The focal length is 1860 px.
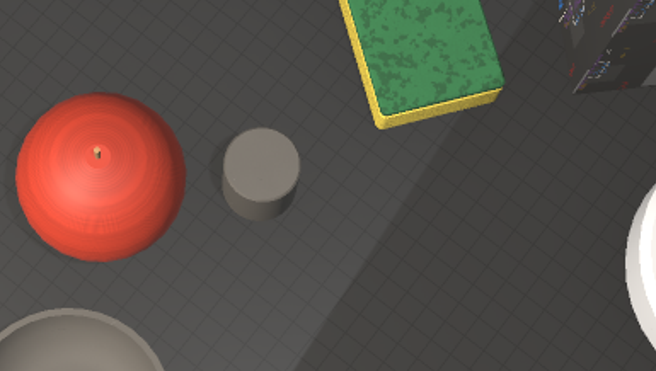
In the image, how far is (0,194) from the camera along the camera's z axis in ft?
2.77

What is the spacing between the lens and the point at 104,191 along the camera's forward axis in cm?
77.9

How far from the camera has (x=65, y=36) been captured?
34.03 inches

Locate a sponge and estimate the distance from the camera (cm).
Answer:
(414, 17), 84.9 cm

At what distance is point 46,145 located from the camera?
786 mm
